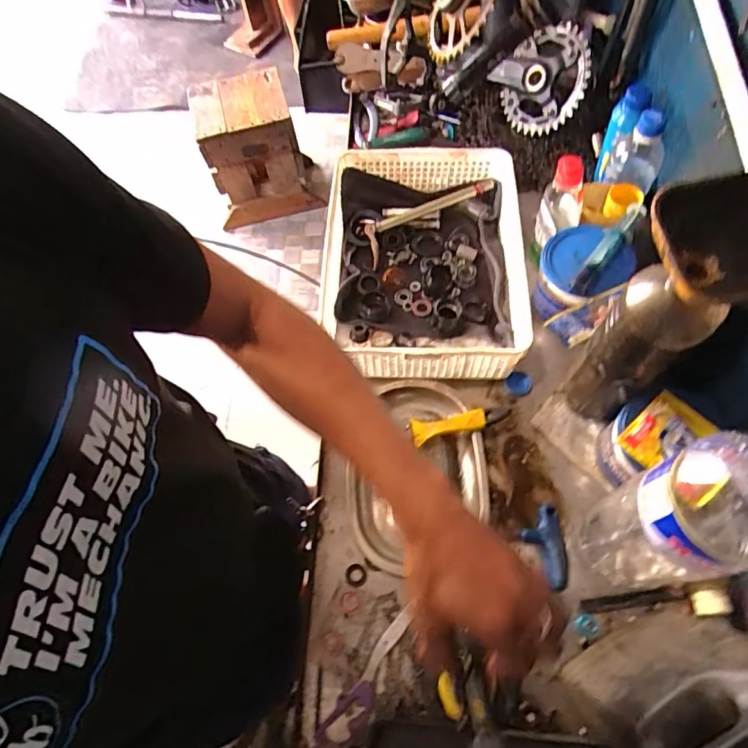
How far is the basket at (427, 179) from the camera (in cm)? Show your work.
Endpoints: (425, 147), (425, 379)
Physical span ≈ 31.1 cm
Span in the image = 379 − 147 = 232 px
Focal length ≈ 500 px
Distance = focal length × physical span / span in the image = 500 × 31.1 / 232 = 67.0 cm
